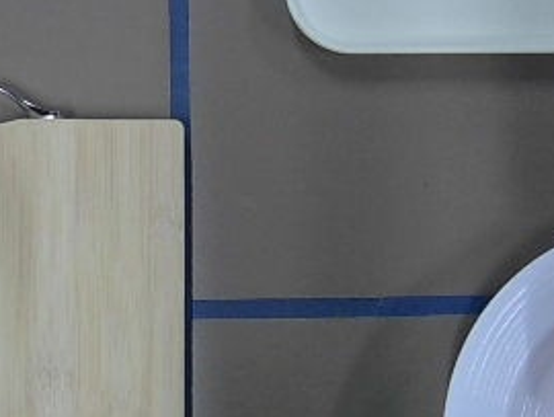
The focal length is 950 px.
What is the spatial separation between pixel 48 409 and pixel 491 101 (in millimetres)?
272

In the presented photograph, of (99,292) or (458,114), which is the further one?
(458,114)

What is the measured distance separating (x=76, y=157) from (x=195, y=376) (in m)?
0.13

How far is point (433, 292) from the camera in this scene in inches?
19.40

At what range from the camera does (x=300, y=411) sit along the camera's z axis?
1.582ft

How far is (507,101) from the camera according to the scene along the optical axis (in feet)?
1.64

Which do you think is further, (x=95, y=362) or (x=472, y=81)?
(x=472, y=81)

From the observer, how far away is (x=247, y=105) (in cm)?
48.4

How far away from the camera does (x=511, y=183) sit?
1.636 feet

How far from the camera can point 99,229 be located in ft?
1.52

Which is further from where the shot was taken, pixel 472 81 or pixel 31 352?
pixel 472 81

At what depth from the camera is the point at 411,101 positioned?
49.3cm

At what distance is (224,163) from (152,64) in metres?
0.06

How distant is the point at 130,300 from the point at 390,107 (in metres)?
0.16

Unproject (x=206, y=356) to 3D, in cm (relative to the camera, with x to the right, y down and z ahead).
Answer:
(-3.6, 7.5, 47.9)

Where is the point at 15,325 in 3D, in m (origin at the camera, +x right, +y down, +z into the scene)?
(-0.129, 0.058, 0.458)

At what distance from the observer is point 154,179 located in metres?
0.47

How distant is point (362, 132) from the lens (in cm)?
49.0

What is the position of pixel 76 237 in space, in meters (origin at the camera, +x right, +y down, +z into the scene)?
(-0.099, 0.014, 0.463)

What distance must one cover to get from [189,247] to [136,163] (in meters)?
0.05

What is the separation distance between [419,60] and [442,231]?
8.7cm
